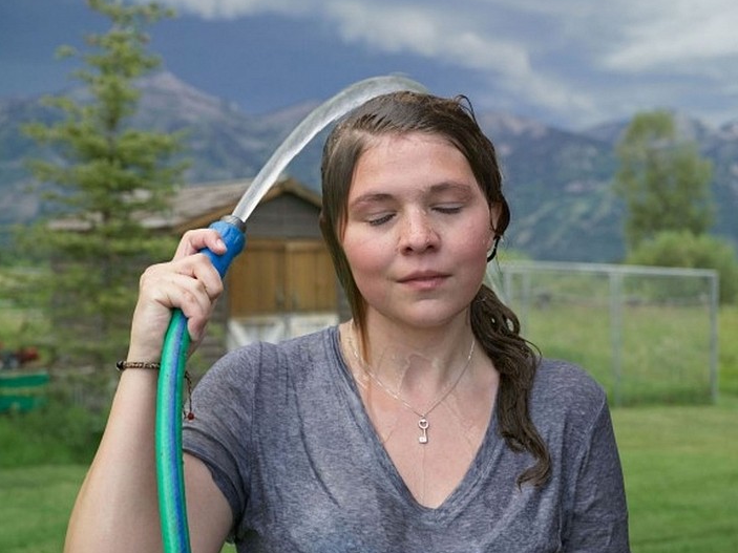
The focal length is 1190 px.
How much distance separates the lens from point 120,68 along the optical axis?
1077cm

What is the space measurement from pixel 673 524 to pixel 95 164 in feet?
18.9

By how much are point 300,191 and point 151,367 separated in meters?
12.8

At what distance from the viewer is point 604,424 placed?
4.69 feet

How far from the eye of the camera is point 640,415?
1221 cm

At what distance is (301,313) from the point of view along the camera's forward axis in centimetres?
1383

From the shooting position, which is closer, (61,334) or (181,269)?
(181,269)

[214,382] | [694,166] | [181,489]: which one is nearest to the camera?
[181,489]

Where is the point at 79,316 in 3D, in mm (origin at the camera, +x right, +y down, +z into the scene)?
(-2553, 351, 10512)

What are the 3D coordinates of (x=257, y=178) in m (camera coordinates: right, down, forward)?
(-0.13, -0.11, 1.38)

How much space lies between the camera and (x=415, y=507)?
1.31 m

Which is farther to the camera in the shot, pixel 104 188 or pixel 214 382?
pixel 104 188

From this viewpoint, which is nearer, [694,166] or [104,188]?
[104,188]

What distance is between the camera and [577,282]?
50.6 ft

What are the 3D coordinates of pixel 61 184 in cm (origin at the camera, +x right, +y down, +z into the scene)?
(-263, -79, 1020)

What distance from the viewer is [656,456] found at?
906cm

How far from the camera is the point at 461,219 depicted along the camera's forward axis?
1.31 meters

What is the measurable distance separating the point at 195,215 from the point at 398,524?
36.3ft

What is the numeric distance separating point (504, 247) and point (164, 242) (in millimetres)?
8898

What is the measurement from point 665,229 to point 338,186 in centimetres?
4177

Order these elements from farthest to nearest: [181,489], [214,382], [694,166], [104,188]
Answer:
[694,166] → [104,188] → [214,382] → [181,489]

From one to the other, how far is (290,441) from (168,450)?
233 mm

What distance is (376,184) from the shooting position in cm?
130
